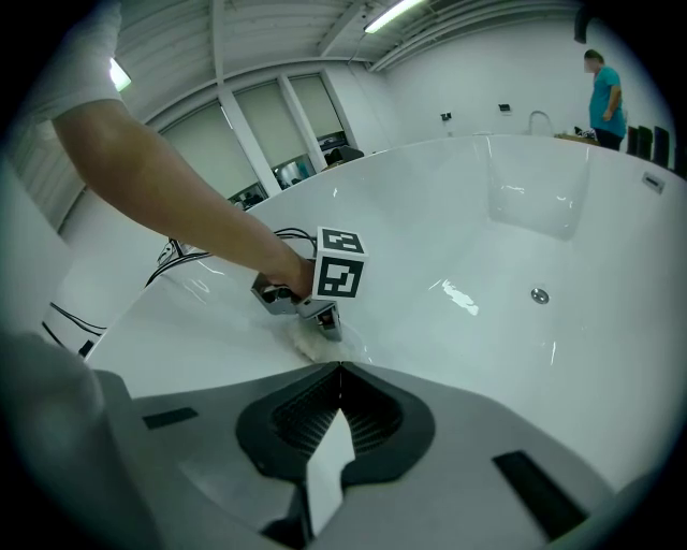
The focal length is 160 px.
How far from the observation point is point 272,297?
0.752ft

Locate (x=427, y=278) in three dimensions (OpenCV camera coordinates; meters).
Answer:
(0.295, -0.014, 0.525)

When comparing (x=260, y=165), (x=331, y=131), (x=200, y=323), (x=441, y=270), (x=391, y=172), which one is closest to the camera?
(x=200, y=323)

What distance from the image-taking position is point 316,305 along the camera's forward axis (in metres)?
0.211

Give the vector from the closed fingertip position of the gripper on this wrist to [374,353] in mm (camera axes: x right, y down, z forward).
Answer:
(95, 147, 325)

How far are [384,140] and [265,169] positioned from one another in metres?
2.368

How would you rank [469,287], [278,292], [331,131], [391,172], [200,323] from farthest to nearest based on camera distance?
1. [331,131]
2. [469,287]
3. [391,172]
4. [200,323]
5. [278,292]

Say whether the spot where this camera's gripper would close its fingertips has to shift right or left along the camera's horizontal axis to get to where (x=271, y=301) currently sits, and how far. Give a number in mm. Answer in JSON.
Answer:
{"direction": "left", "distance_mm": 99}

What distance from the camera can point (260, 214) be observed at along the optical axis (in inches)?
10.82

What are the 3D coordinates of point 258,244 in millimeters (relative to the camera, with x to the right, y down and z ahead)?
(-102, -47, 180)

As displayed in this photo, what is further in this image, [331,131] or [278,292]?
[331,131]

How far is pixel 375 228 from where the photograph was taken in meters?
0.390

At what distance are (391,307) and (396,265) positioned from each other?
13.0cm

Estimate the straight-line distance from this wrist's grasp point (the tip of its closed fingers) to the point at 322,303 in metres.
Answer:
0.109

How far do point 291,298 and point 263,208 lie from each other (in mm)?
187

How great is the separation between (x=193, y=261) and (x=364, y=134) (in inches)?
138.83

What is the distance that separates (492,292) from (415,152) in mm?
498

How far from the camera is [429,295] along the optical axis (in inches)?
19.85

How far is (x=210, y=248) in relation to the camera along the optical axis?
16.1 centimetres

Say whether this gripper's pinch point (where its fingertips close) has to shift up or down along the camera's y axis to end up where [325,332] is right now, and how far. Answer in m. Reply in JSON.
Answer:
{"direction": "down", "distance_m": 0.031}

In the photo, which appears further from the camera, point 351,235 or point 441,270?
point 441,270

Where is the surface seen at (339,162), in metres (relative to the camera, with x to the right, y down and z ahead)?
(-0.040, -1.612, 1.881)

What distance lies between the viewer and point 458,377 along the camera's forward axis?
0.973ft

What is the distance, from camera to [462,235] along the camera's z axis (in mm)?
585

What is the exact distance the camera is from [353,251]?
7.51 inches

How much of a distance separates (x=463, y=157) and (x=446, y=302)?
0.621 m

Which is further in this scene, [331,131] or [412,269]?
[331,131]
